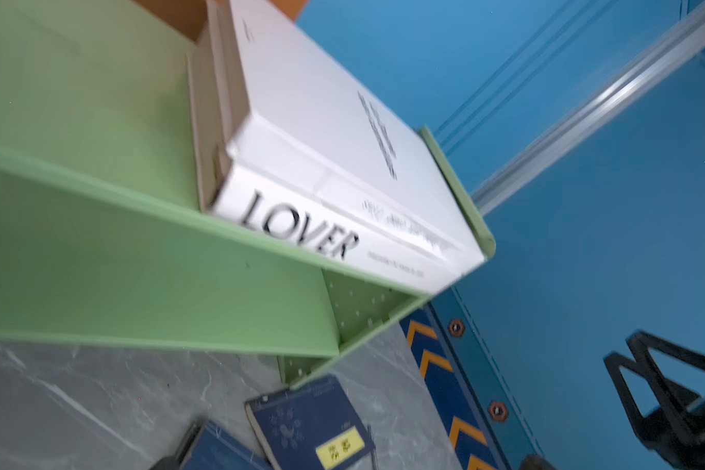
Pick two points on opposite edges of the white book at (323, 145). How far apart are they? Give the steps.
Real size ≈ 28.2 cm
Endpoints: (211, 45), (466, 272)
Apparent size = sqrt((466 - 211)^2 + (272 - 45)^2) = 341 px
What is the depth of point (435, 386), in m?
0.88
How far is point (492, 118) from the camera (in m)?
0.65
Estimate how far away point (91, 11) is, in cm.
23.0
